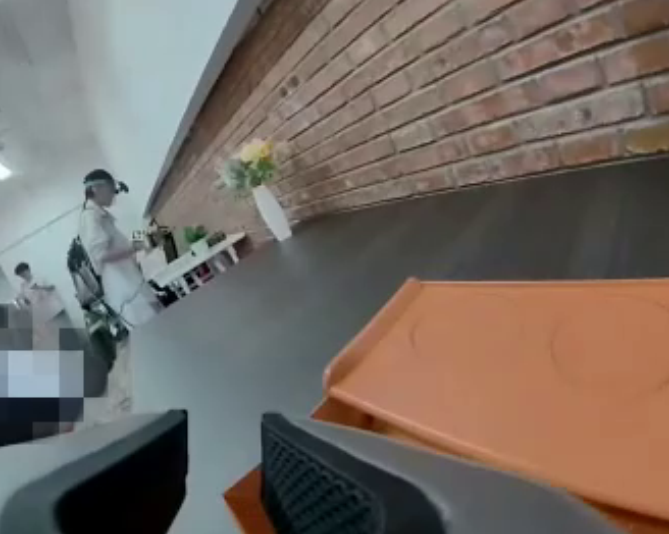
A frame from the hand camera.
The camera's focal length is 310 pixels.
Input: Say the depth of the point at 196,477.
Output: 250 mm.
Input: So how far away from us is the point at 23,386 in this picture?
Output: 94 mm.
Input: Given the person at 107,245 and the point at 207,418, return the one closer to the camera.
Output: The point at 207,418.
Input: Let me know the depth of the point at 58,172.
Output: 3358 mm.
Input: How much distance separates the camera from the point at 133,400?
Output: 430 mm.
